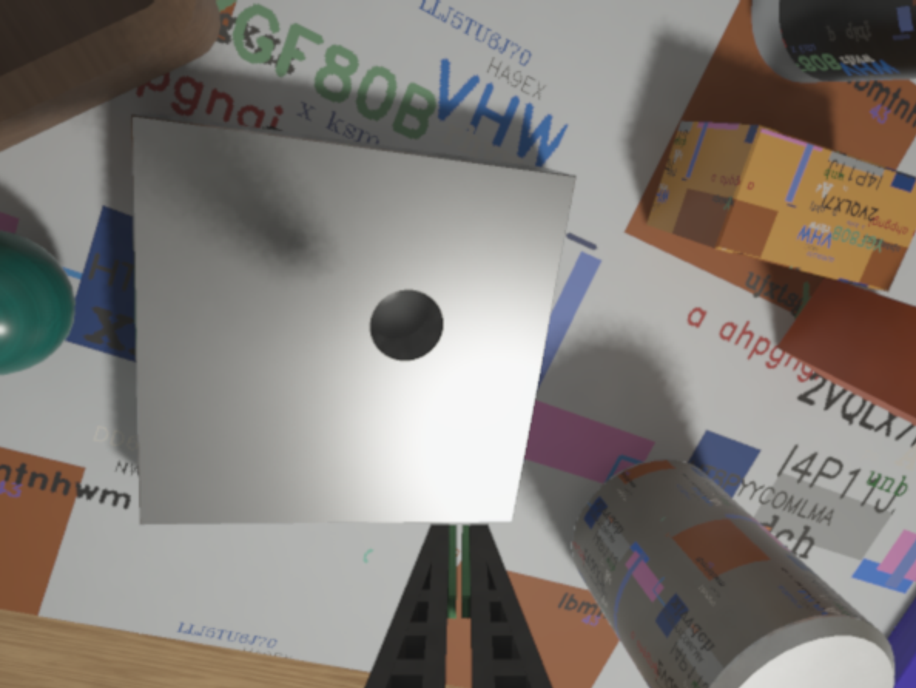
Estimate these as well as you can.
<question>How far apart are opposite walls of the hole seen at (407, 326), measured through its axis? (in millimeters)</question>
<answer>25</answer>
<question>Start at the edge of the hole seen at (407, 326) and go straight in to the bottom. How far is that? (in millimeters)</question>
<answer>26</answer>
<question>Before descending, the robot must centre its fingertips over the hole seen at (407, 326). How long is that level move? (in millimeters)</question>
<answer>26</answer>
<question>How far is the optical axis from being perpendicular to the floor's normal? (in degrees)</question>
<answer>67</answer>
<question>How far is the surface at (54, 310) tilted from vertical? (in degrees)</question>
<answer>24</answer>
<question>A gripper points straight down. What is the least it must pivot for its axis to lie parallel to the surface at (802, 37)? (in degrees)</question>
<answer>0</answer>
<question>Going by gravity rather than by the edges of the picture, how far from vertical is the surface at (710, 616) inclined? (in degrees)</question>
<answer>0</answer>
